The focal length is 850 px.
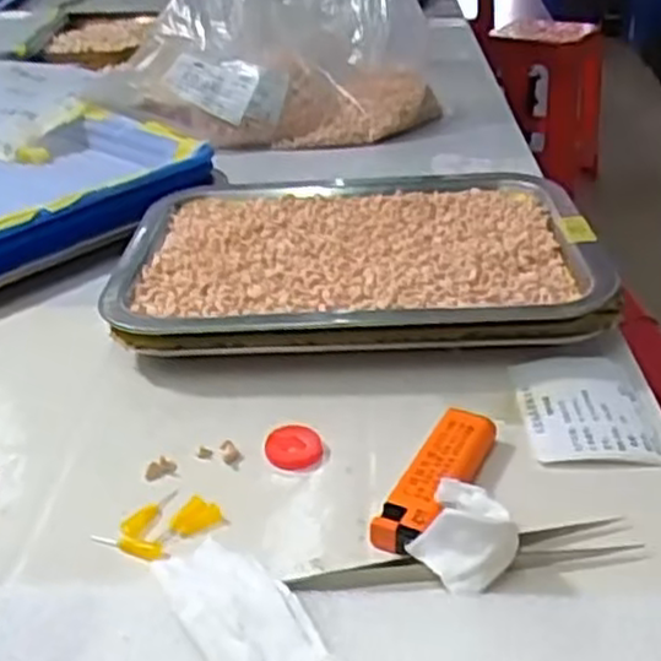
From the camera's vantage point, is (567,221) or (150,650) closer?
(150,650)

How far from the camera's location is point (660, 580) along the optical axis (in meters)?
0.304

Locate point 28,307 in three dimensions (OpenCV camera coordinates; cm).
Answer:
(-17.8, -1.4, 49.3)

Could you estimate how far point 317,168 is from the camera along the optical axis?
0.720 metres

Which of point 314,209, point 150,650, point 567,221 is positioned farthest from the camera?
point 314,209

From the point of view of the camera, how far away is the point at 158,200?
1.786 ft

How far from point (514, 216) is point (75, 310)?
26.7 centimetres

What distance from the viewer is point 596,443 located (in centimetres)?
36.5

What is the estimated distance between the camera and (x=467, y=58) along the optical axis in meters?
0.943

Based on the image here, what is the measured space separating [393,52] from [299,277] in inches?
15.42

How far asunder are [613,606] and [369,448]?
0.402 feet

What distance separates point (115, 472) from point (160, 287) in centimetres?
12.0

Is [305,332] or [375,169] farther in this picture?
[375,169]

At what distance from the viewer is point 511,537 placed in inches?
11.75

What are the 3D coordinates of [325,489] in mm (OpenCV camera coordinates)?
(-2, 67, 355)

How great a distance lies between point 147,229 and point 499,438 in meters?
0.256

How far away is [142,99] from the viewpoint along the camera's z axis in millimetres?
696

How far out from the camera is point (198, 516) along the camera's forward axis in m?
0.335

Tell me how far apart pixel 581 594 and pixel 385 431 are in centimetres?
12.0

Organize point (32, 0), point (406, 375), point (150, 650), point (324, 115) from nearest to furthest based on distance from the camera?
point (150, 650) < point (406, 375) < point (324, 115) < point (32, 0)

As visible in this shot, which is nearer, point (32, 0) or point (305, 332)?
point (305, 332)

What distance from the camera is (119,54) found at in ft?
3.152

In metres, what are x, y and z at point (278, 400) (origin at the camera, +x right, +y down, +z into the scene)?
(-0.025, 0.034, 0.410)
